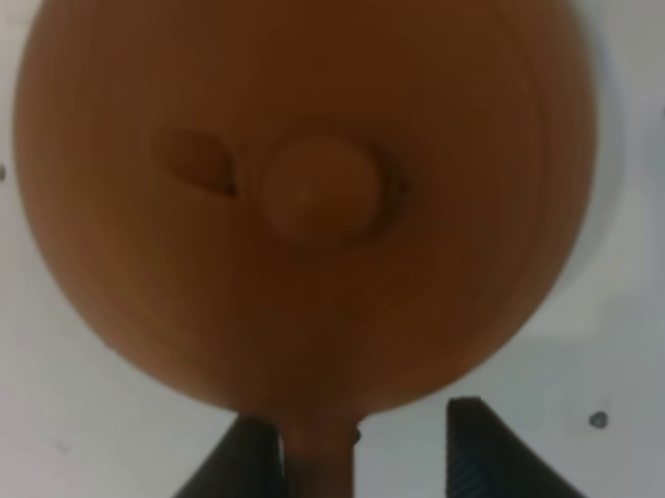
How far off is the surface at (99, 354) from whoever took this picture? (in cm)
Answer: Looks like 16 centimetres.
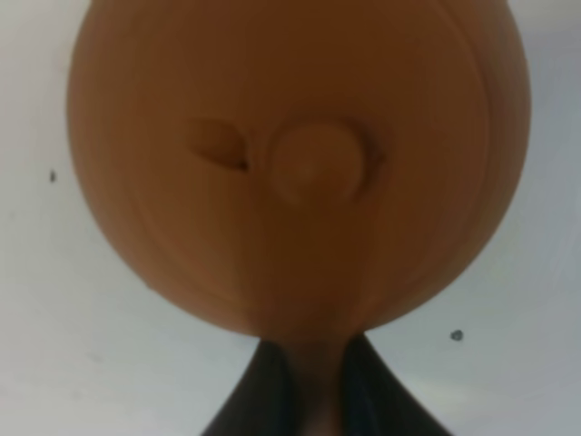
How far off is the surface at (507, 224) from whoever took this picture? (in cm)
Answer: Looks like 19 centimetres.
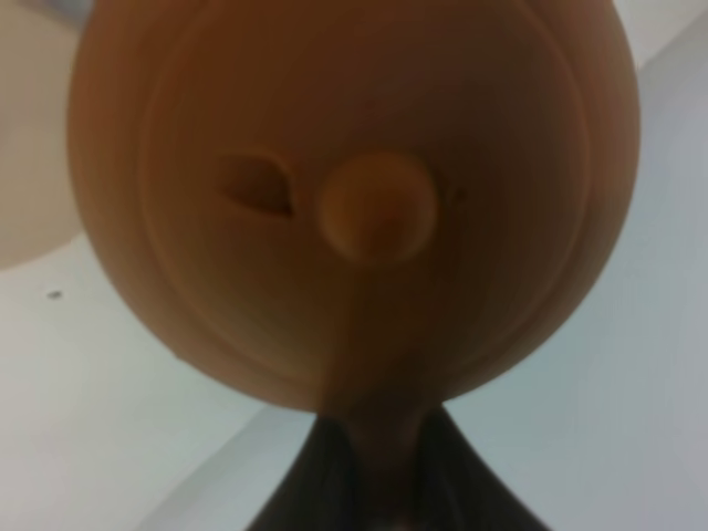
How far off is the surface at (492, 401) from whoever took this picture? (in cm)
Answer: Looks like 35 centimetres.
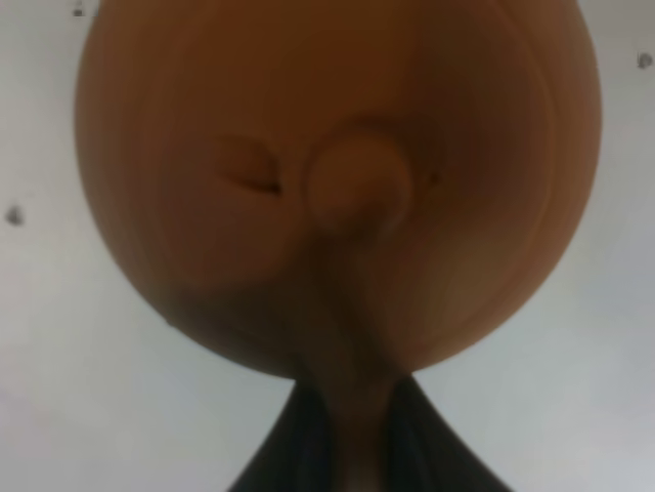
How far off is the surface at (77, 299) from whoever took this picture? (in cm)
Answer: Looks like 19 centimetres.
